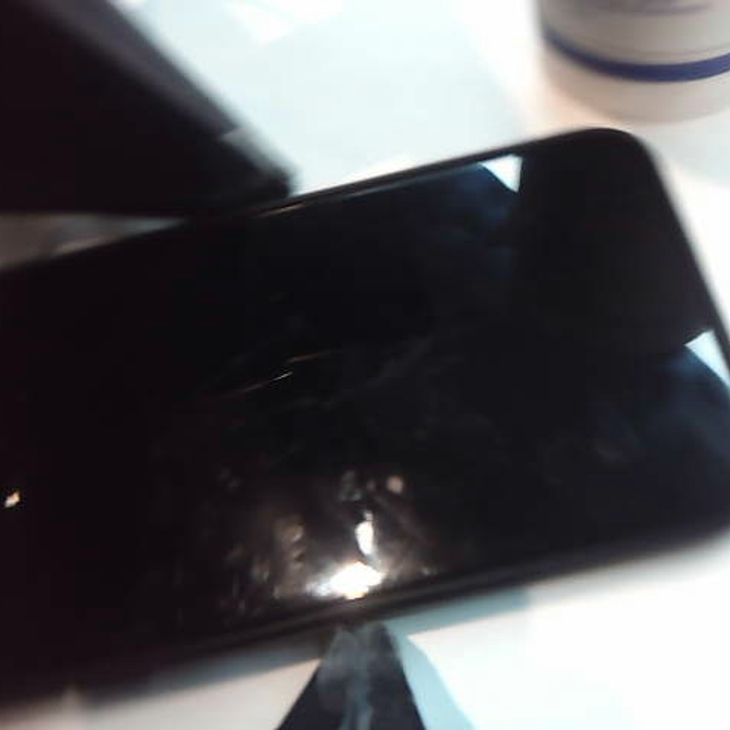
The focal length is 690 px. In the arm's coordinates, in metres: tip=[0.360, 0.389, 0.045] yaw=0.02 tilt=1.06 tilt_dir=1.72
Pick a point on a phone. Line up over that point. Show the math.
Phone: at (376, 396)
Going straight down, the gripper lands at: (371, 637)
Offset right in the picture ≈ 0.001 m
Offset up in the picture ≈ 0.036 m
Picture right, in the arm's axes = (cos(yaw), sin(yaw)) = (cos(0.02), sin(0.02)) = (1.000, 0.020)
Picture up, in the arm's axes = (-sin(yaw), cos(yaw)) = (-0.020, 1.000)
Move = offset right × picture right + offset up × picture up = 0.001 × (1.000, 0.020) + 0.036 × (-0.020, 1.000) = (0.000, 0.036) m
Target = tip + move = (0.360, 0.389) + (0.000, 0.036) = (0.360, 0.425) m
Distance to move = √(0.000² + 0.036²) = 0.036 m
Lined up before the move (within 0.02 m)? 0.036 ≥ 0.02, so no
